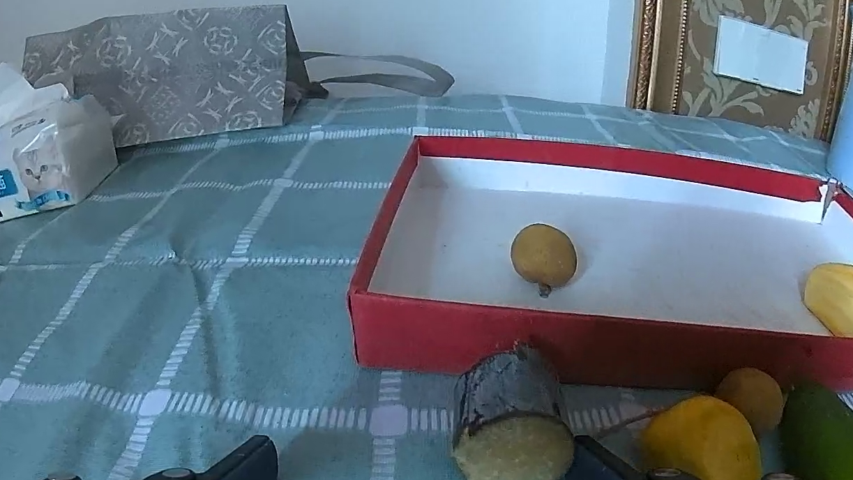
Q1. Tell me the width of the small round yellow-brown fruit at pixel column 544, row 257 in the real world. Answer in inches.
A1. 1.2

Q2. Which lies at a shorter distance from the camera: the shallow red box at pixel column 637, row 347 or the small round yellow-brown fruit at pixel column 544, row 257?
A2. shallow red box

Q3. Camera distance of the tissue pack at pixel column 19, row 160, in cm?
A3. 30.5

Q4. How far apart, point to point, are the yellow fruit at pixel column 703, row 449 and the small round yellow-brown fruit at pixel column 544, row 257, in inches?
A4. 4.5

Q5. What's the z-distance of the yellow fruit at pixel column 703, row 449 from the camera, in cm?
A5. 13.3

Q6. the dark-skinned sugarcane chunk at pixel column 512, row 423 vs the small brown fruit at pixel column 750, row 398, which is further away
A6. small brown fruit

